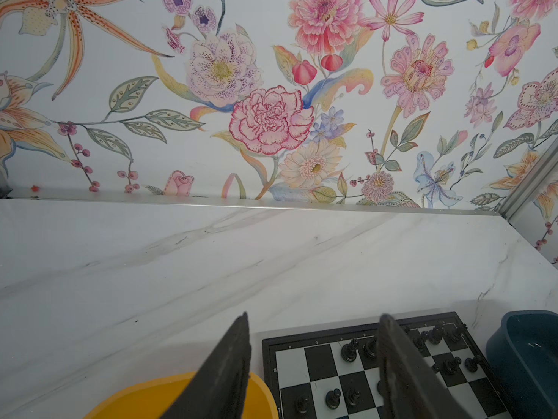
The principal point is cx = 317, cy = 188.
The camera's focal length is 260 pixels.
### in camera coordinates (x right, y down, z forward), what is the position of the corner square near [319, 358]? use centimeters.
[0.6, 20.1, 31.8]

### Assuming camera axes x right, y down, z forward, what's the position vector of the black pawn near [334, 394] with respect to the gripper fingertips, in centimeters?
[2.3, 16.3, 18.5]

